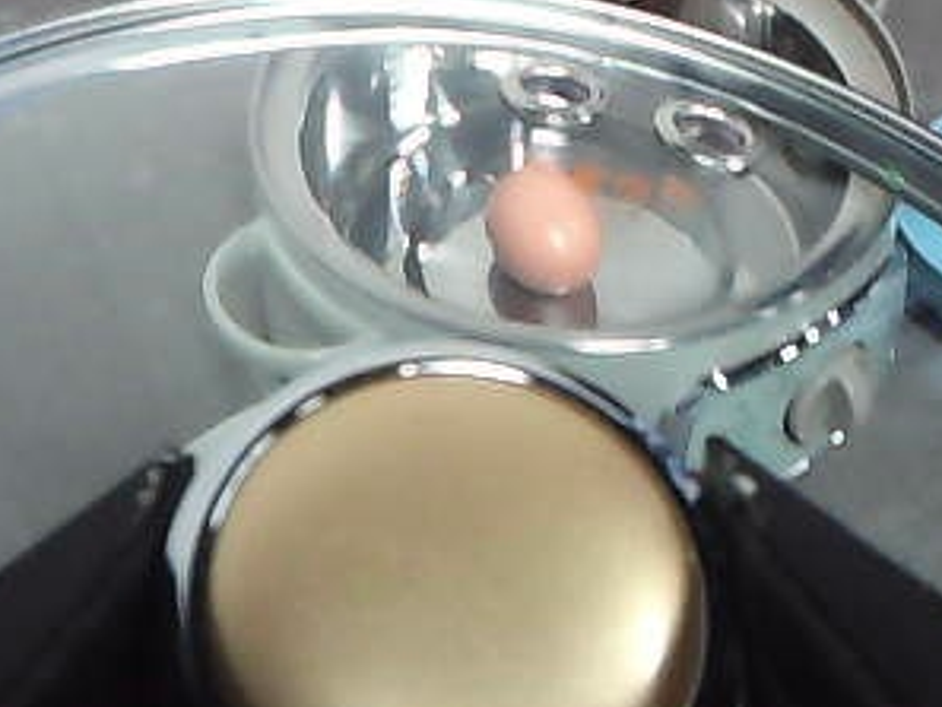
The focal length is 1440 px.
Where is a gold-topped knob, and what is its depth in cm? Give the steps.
Location: (455, 584)
Opposite edges: (209, 655), (696, 564)
Apparent span = sqrt((696 - 209)**2 + (655 - 564)**2) = 495 px
Physical span ~ 3.5 cm
Depth = focal length * physical span / apparent span = 1440 * 3.5 / 495 = 10.2 cm
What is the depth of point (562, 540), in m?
0.10
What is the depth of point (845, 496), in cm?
54.1
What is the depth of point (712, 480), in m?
0.12
